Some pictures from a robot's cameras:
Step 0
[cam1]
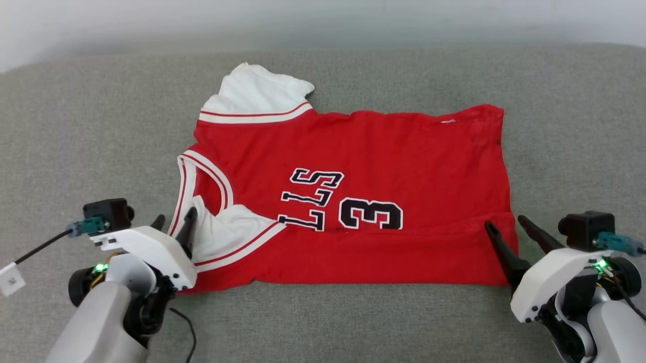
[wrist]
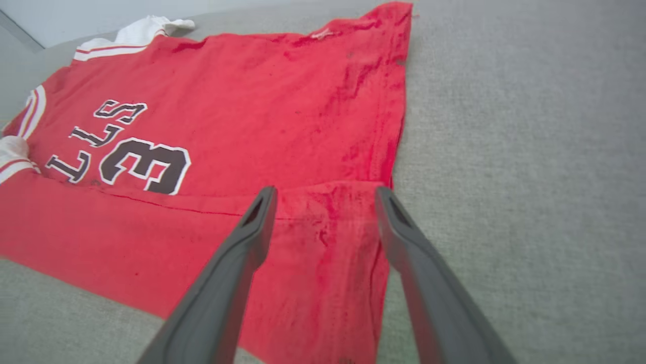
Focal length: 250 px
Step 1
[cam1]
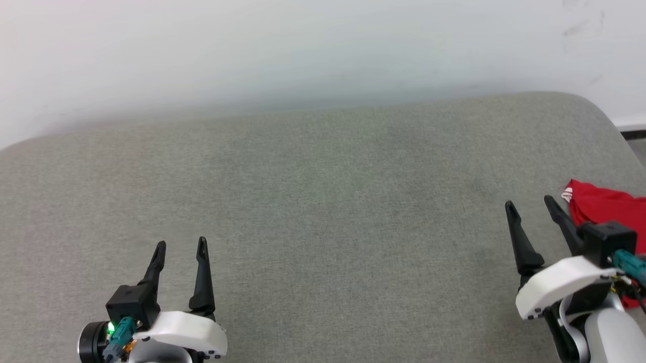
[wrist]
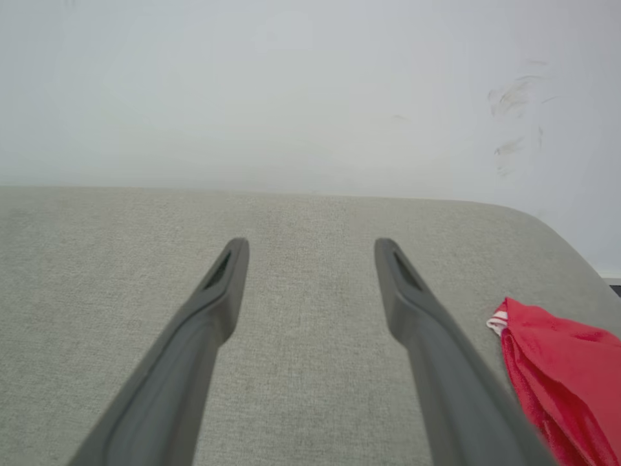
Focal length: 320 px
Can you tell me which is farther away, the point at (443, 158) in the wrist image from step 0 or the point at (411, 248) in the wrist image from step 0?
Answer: The point at (443, 158) in the wrist image from step 0
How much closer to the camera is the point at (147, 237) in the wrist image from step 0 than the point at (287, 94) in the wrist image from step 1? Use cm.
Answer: 39.8 centimetres
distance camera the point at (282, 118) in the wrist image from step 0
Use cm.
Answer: 18.6 centimetres
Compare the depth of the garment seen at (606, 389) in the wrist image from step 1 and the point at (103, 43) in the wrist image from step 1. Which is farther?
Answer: The point at (103, 43) in the wrist image from step 1
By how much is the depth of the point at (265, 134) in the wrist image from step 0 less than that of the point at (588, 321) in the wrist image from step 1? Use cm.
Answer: 9.8 centimetres
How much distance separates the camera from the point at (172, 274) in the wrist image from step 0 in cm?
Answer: 14.2 centimetres
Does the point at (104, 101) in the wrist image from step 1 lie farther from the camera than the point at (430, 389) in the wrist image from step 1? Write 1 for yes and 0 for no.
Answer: 1
